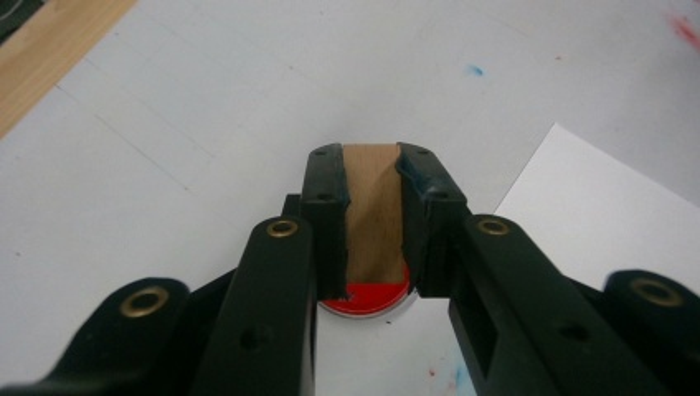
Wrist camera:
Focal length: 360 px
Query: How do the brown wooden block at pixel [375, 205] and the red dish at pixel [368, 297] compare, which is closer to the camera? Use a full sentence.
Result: Of the brown wooden block at pixel [375, 205] and the red dish at pixel [368, 297], the camera is closer to the brown wooden block.
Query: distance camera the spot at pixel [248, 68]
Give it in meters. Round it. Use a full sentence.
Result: From where the picture was taken, the spot at pixel [248, 68] is about 0.28 meters away.
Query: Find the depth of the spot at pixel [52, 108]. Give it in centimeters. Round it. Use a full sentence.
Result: Measured from the camera, the spot at pixel [52, 108] is 28 centimeters away.
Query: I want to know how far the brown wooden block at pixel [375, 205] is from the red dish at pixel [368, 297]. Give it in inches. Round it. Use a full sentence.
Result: The real-world distance between the brown wooden block at pixel [375, 205] and the red dish at pixel [368, 297] is approximately 5 inches.
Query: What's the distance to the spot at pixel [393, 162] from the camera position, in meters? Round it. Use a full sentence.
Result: The estimated depth of the spot at pixel [393, 162] from the camera is 0.09 meters.
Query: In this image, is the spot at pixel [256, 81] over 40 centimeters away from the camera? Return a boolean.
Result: False
